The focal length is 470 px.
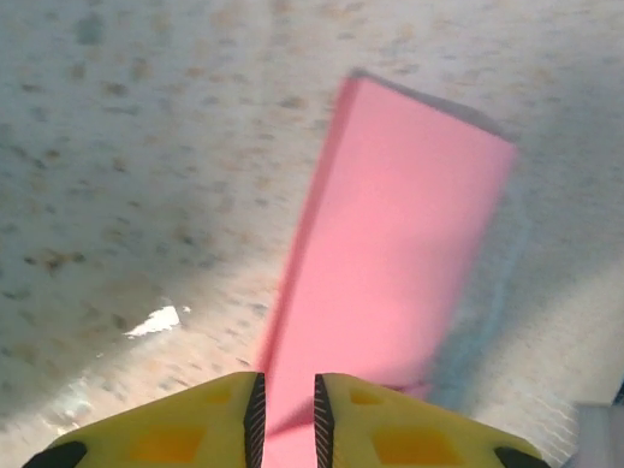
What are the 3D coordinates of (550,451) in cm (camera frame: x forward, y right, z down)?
(45.7, 22.4, 20.5)

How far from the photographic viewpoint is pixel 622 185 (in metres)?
0.295

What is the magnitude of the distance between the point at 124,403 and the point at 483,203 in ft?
0.461

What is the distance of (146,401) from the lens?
10.4cm

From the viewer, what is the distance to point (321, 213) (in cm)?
12.1

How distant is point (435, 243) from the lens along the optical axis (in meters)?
0.166

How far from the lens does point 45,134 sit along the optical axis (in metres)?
0.070

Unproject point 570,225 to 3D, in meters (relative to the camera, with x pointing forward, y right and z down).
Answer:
(0.257, 0.138, -0.005)

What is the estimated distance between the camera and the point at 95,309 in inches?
3.44

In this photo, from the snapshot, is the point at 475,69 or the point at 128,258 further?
the point at 475,69

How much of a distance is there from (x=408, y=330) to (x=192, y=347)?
9.3 centimetres

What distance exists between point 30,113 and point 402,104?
9.0cm

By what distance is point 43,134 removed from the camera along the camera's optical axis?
0.070 meters

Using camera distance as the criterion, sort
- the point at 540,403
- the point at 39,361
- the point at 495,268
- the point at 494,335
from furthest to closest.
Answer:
the point at 540,403, the point at 494,335, the point at 495,268, the point at 39,361

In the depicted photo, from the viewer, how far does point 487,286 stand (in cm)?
21.1

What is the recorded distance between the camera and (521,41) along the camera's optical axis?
0.156 metres

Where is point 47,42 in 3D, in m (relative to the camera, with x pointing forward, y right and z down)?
(0.066, -0.039, -0.029)

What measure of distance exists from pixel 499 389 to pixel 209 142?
0.250 m

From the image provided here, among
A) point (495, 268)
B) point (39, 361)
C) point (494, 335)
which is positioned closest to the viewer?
point (39, 361)

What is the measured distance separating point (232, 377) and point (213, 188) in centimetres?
3.7

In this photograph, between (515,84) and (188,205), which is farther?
(515,84)

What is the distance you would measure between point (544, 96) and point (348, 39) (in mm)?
111
